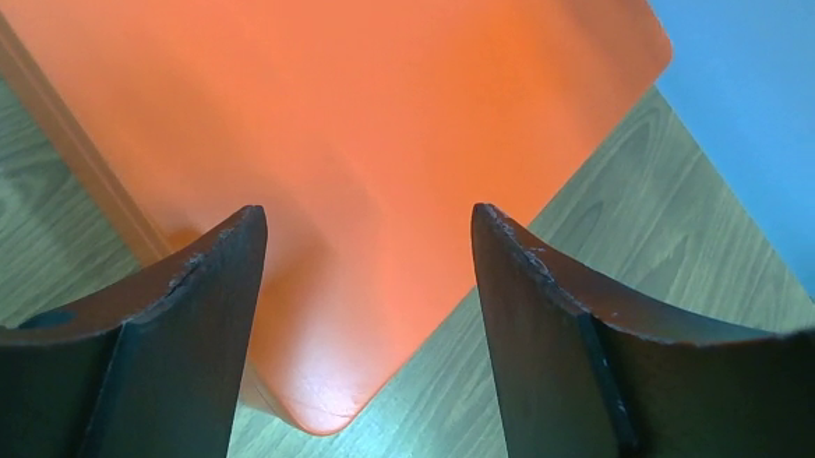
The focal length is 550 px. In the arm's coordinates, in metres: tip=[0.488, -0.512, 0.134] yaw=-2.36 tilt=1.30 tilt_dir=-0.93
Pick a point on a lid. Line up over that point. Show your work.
Lid: at (327, 25)
Where the gripper would land: (305, 252)
Error right in the picture ≈ 0.003 m
Error up in the picture ≈ 0.090 m
Picture right, in the arm's axes = (cos(yaw), sin(yaw)) = (cos(-2.36), sin(-2.36)) = (-0.710, -0.704)
Picture up, in the arm's axes = (-sin(yaw), cos(yaw)) = (0.704, -0.710)
Move = error right × picture right + error up × picture up = 0.003 × (-0.710, -0.704) + 0.090 × (0.704, -0.710) = (0.061, -0.066) m
Target = tip + move = (0.488, -0.512) + (0.061, -0.066) = (0.549, -0.578) m
Distance to move = √(0.061² + (-0.066)²) = 0.090 m
Lined up before moving (within 0.02 m)? 0.090 ≥ 0.02, so no
